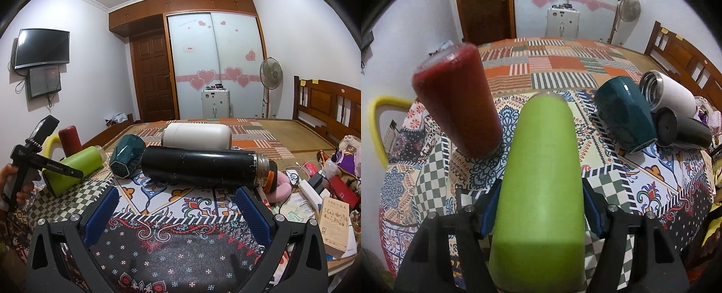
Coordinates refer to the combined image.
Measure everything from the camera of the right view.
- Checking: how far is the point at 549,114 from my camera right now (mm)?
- Roughly 114 mm.
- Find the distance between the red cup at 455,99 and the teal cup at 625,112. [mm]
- Roughly 167 mm.
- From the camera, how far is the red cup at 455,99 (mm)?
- Roughly 79 mm.
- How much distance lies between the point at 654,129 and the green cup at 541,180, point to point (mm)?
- Roughly 145 mm.
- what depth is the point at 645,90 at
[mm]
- Roughly 195 mm.
